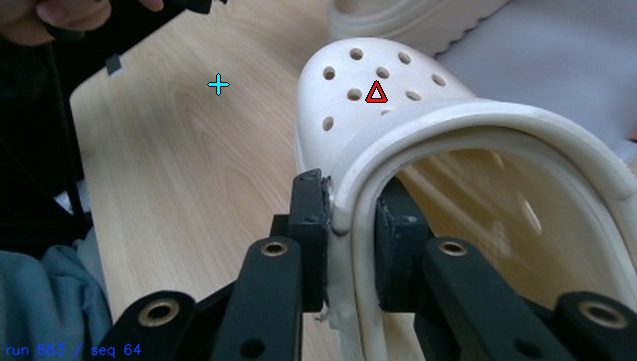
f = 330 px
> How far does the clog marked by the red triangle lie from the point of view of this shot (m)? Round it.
~0.15 meters
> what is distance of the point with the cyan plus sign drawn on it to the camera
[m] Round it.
~0.34 meters
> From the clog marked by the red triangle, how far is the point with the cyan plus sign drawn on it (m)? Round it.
~0.24 meters
